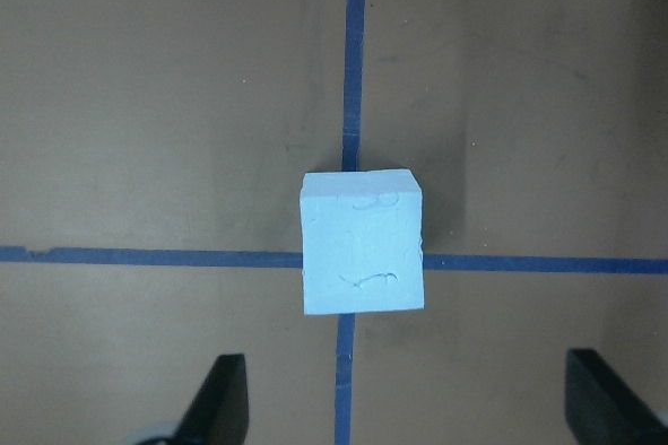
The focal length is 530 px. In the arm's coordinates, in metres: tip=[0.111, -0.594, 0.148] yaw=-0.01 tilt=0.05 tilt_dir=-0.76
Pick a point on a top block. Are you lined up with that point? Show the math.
Top block: at (359, 216)
Where the gripper would land: (381, 263)
Offset right in the picture ≈ -0.009 m
Offset up in the picture ≈ 0.025 m
Picture right, in the arm's axes = (cos(yaw), sin(yaw)) = (cos(-0.01), sin(-0.01)) = (1.000, -0.010)
Picture up, in the arm's axes = (-sin(yaw), cos(yaw)) = (0.010, 1.000)
Move = offset right × picture right + offset up × picture up = -0.009 × (1.000, -0.010) + 0.025 × (0.010, 1.000) = (-0.009, 0.025) m
New position = tip + move = (0.111, -0.594) + (-0.009, 0.025) = (0.102, -0.569) m
Length of the move = √((-0.009)² + 0.025²) = 0.027 m
Lined up (within 0.02 m)? 0.027 ≥ 0.02, so no
